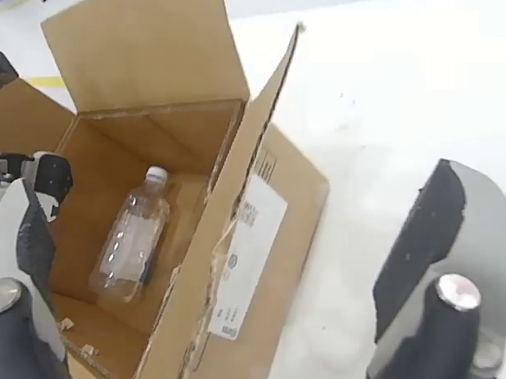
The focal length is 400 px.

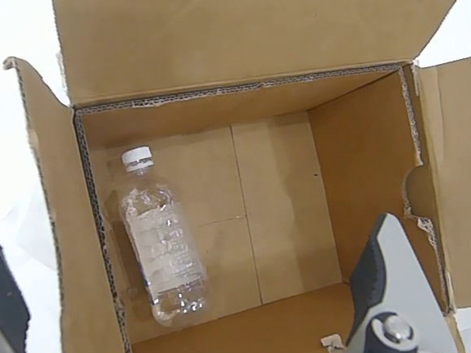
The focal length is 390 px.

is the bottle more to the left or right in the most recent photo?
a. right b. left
b. left
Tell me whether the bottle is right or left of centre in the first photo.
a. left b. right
a. left
